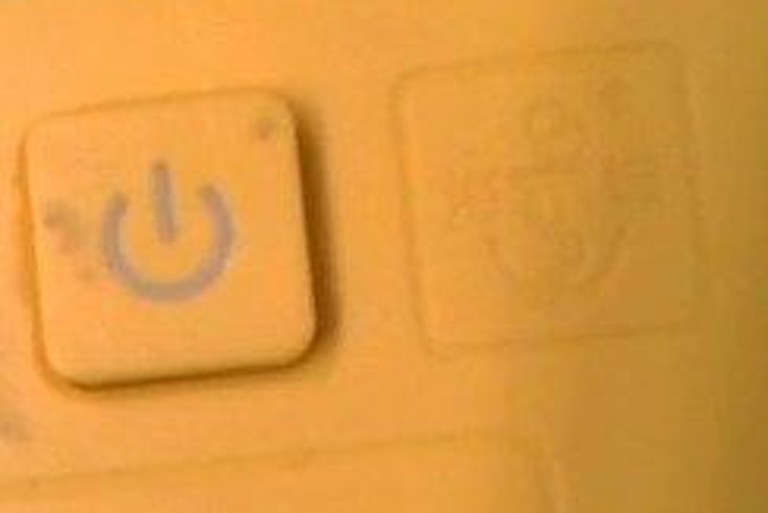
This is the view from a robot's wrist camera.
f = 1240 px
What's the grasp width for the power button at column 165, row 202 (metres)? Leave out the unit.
0.013
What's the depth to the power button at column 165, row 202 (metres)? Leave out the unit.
0.058
